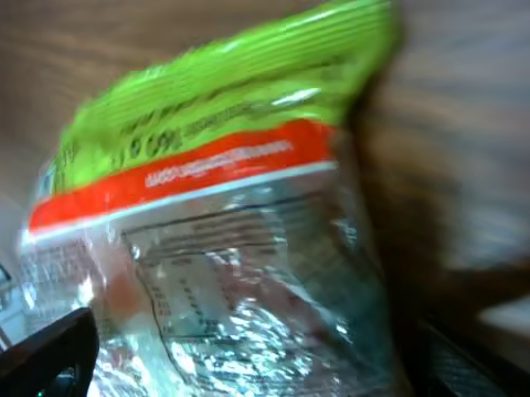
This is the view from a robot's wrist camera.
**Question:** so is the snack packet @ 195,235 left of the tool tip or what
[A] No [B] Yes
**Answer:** B

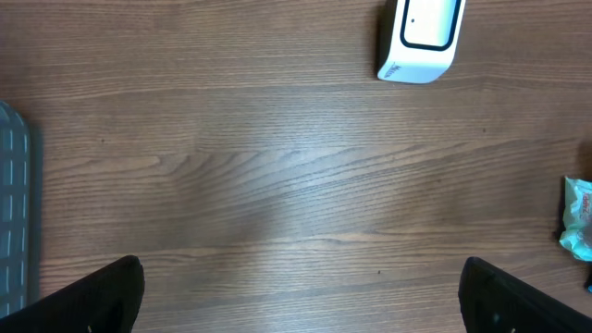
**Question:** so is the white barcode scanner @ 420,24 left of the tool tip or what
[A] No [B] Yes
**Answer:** A

